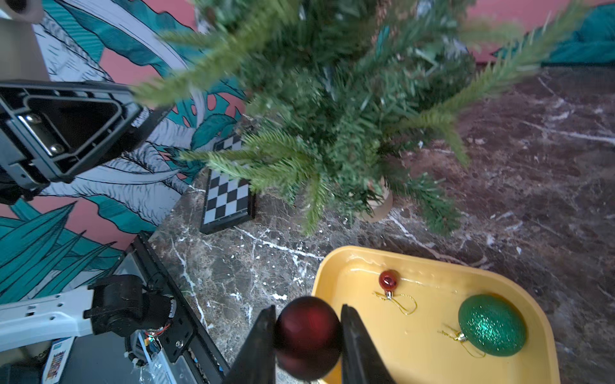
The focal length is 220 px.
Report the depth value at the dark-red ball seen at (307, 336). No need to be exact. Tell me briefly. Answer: Its depth is about 7 cm.
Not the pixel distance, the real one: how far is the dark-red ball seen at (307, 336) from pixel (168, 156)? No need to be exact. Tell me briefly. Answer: Just about 73 cm.
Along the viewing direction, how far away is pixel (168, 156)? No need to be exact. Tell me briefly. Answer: Maybe 65 cm.
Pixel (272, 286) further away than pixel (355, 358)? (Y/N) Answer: Y
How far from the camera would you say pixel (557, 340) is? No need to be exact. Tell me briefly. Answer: Its depth is about 24 cm.
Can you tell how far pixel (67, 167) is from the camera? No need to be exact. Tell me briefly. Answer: Around 15 cm.
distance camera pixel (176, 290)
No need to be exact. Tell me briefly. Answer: Close to 49 cm.
